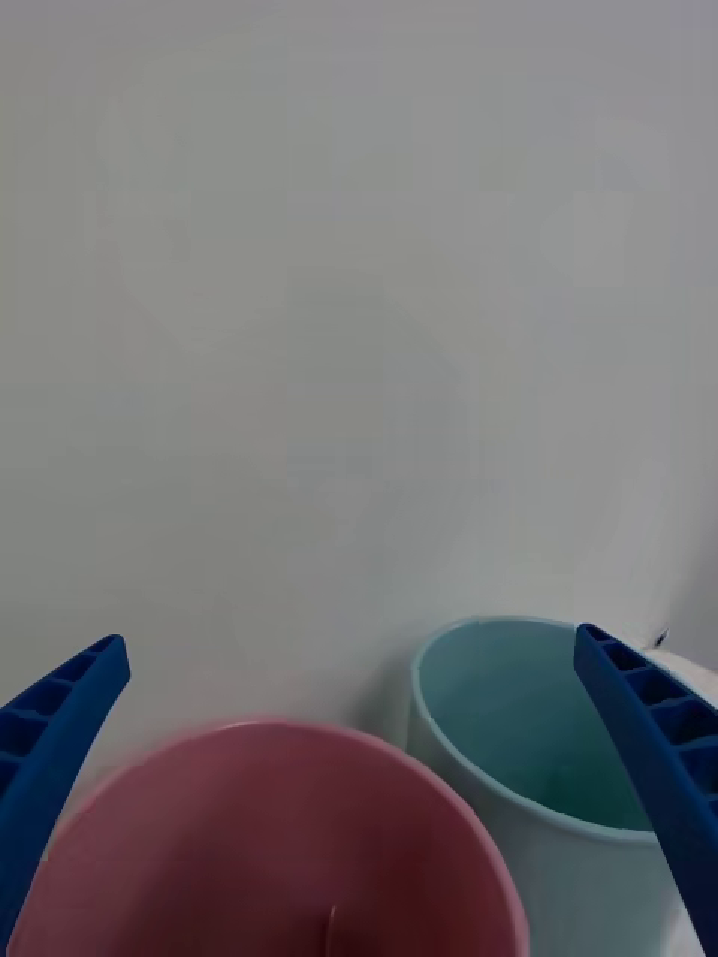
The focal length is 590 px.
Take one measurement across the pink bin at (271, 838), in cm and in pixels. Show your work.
Real span ≈ 16.0 cm
Opposite edges: (57, 838), (489, 838)
Span in pixels = 489 − 57 = 432 px
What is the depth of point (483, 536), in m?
0.390
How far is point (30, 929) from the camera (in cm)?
18.9
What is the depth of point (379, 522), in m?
0.313
